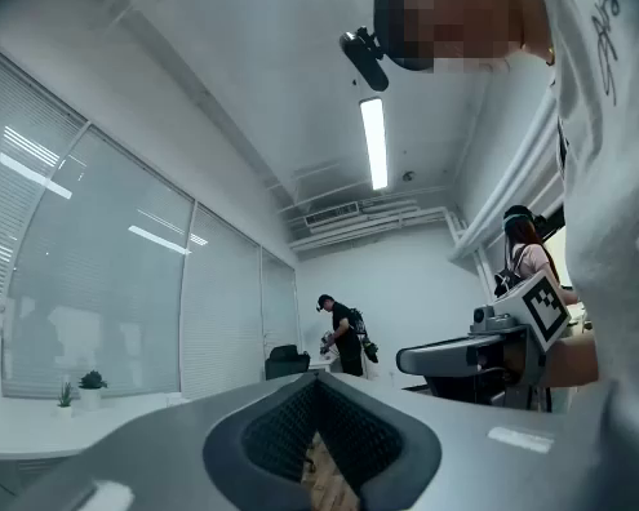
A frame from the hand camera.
Which of these is closer to the viewer: pixel (x=416, y=253) or pixel (x=160, y=367)? Tell me briefly.
=> Pixel (x=160, y=367) is in front.
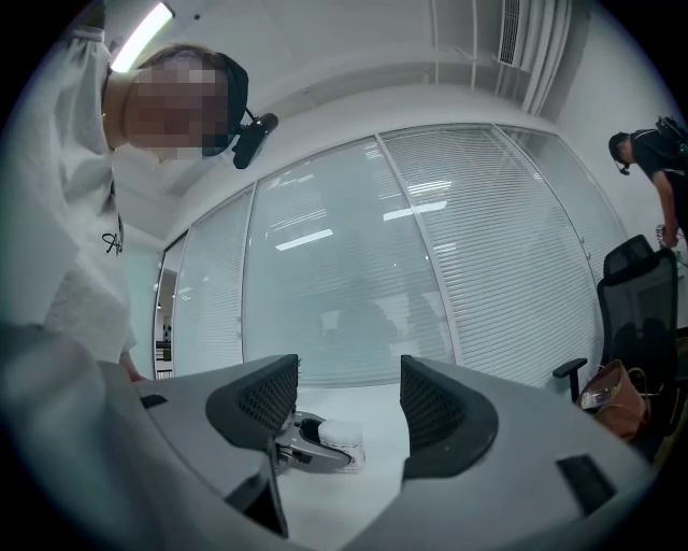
Which of these is closer to the viewer: pixel (x=354, y=124) or pixel (x=382, y=260)? Tell me briefly.
=> Pixel (x=382, y=260) is in front.
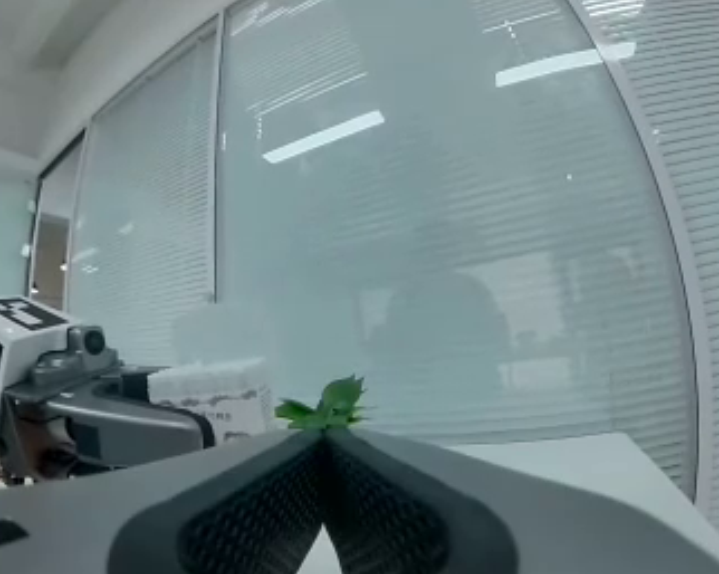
Which of these is closer to the viewer: pixel (x=586, y=106) or pixel (x=88, y=34)? Tell me briefly.
=> Pixel (x=586, y=106) is in front.
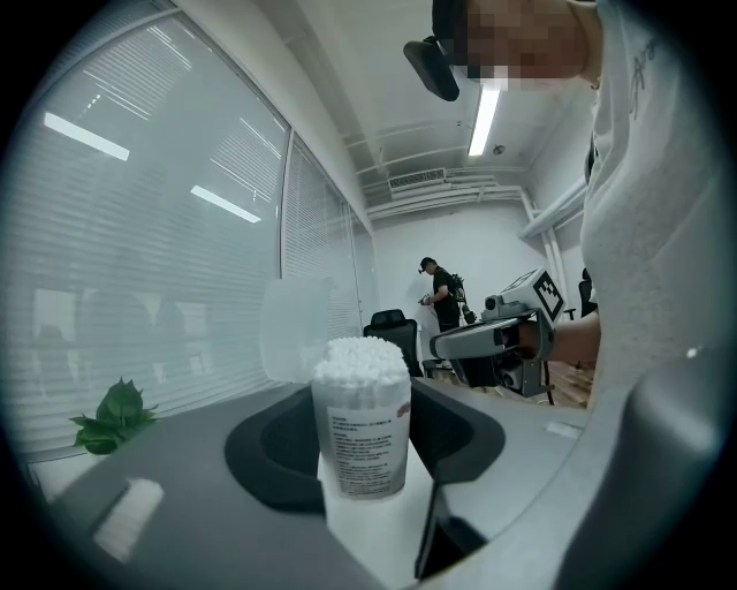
Which of these is closer to the viewer: pixel (x=519, y=243) or pixel (x=339, y=300)? Tell me briefly.
=> Pixel (x=339, y=300) is in front.
